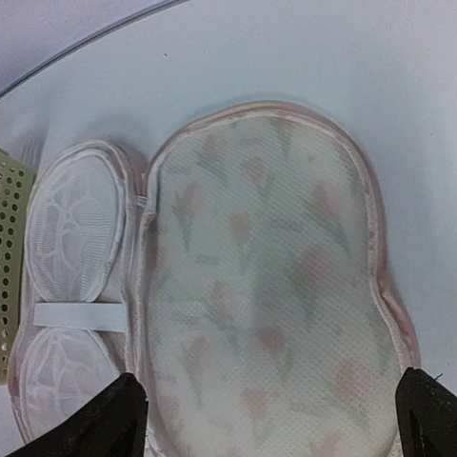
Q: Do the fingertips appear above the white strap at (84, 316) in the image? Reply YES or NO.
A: NO
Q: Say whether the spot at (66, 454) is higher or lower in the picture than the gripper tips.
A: lower
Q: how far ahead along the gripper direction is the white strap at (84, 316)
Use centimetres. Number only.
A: 11.9
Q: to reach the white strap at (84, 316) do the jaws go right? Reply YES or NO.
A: NO
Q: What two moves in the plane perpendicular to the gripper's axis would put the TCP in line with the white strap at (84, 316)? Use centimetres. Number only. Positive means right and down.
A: [-15.7, 8.2]
